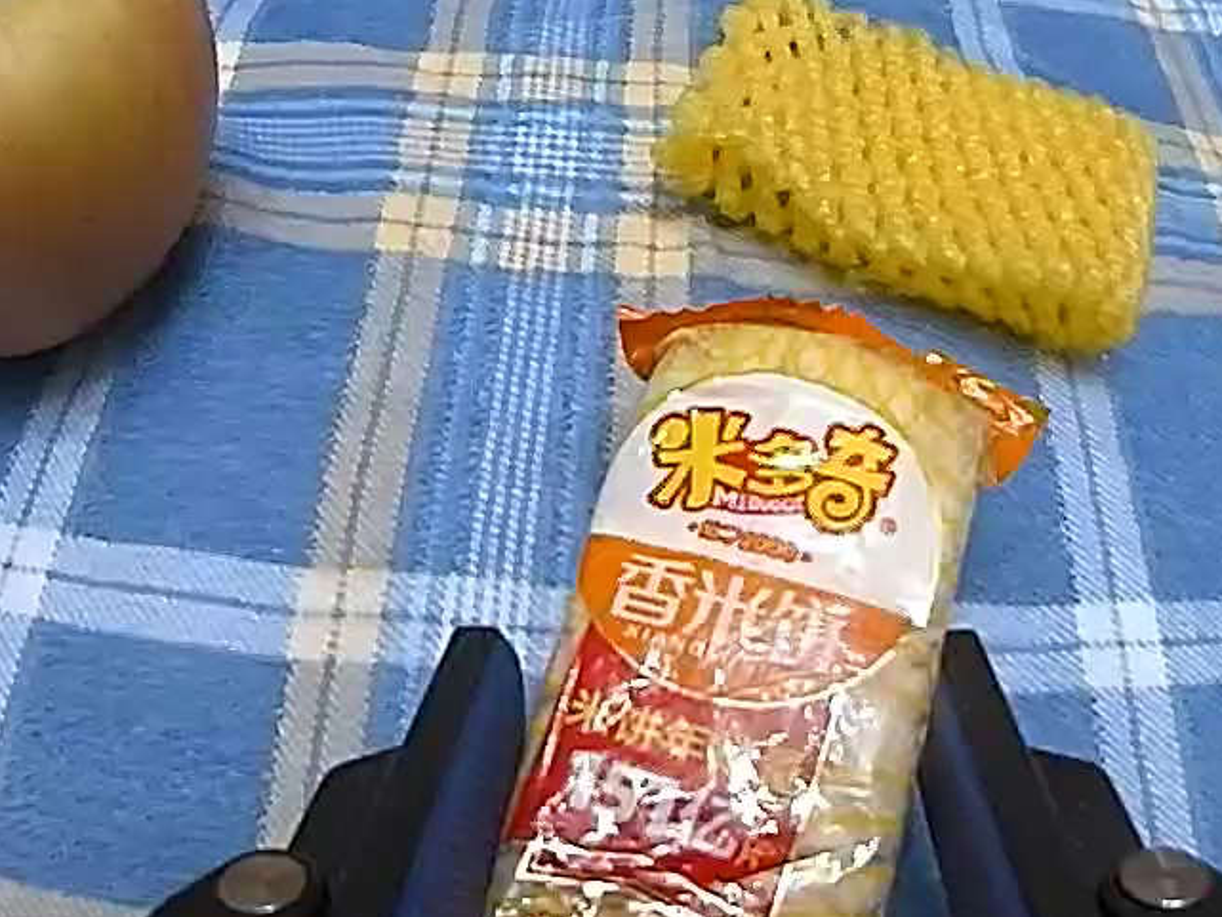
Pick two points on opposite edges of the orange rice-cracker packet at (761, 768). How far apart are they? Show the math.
Real size: about 3.5 cm
Edges: (544, 711), (907, 807)
Size in the image = sqrt((907 - 544)^2 + (807 - 711)^2) = 375 px
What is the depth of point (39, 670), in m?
0.125
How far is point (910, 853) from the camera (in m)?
0.129
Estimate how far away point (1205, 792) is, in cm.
13.8
